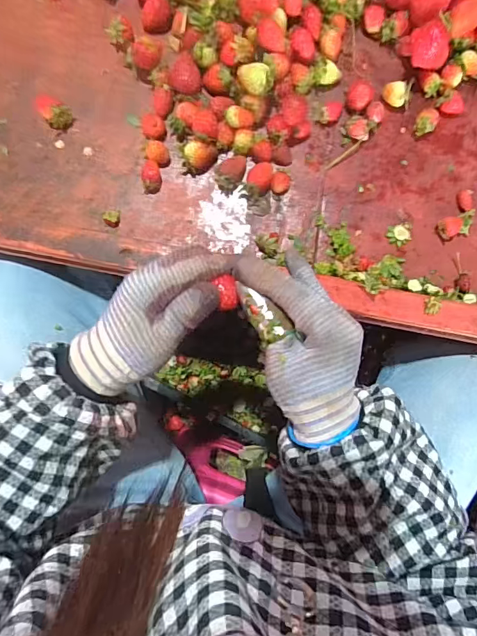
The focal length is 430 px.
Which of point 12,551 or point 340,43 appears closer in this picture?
point 12,551

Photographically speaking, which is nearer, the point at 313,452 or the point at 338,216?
the point at 313,452

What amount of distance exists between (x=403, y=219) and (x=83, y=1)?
389mm

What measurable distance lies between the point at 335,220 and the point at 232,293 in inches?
7.53

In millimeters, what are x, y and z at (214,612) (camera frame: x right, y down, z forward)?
(-11, 136, 195)

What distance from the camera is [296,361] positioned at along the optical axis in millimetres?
280

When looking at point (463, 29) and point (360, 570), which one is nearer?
point (360, 570)

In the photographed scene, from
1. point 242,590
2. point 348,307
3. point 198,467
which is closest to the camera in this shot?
point 242,590

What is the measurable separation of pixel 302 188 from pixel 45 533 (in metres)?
0.380

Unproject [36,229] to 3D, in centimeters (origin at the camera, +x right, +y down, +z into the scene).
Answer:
(-18.4, -8.0, 41.3)

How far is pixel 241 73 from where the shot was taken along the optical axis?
415 mm

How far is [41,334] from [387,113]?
0.418m

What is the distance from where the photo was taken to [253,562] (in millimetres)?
260

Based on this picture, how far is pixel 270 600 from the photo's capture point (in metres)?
0.242

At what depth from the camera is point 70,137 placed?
0.441 meters

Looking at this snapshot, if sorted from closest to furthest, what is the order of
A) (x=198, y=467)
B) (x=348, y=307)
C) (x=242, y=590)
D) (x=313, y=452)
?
(x=242, y=590)
(x=313, y=452)
(x=348, y=307)
(x=198, y=467)

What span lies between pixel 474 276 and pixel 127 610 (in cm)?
40.9

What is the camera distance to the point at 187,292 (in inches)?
11.56

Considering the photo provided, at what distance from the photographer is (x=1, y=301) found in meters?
0.450

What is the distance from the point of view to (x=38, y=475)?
0.309 m

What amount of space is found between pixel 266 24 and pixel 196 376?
0.480 meters

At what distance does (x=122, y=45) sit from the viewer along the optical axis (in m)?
0.441

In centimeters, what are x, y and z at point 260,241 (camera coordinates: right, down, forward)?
(2.3, -7.4, 42.0)
